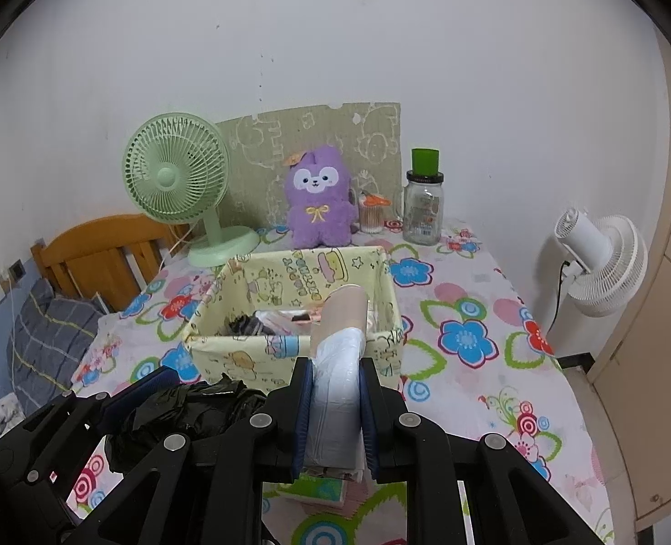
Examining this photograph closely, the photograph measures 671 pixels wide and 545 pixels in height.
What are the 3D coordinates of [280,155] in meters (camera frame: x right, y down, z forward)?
(-0.127, -0.274, 0.608)

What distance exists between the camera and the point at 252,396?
115 mm

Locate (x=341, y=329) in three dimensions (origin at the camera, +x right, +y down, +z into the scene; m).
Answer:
(0.003, 0.026, 0.126)

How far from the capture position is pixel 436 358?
11.96 inches

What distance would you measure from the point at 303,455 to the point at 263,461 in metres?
0.016

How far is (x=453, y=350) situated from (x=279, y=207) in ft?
1.724

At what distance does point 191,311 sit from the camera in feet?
1.389

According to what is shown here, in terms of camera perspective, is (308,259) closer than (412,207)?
Yes

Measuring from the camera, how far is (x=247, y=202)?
0.671 metres

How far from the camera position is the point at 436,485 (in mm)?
48

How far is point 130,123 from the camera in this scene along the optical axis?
535 mm

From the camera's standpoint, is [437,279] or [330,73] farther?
[330,73]

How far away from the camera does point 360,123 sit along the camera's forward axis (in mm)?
561

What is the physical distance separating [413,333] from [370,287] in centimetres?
8.1

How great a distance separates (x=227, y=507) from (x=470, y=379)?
297 mm

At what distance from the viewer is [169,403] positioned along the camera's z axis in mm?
99

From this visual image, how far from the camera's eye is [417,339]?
333 millimetres

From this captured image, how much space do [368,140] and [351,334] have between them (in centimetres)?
56.7

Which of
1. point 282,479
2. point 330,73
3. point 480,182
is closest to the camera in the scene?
point 282,479

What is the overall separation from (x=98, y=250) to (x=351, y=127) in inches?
35.05

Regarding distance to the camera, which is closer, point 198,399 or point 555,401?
point 198,399

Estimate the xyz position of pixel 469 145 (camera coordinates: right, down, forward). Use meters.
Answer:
(0.315, -0.305, 0.561)

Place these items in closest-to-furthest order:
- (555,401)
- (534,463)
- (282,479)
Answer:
(282,479)
(534,463)
(555,401)
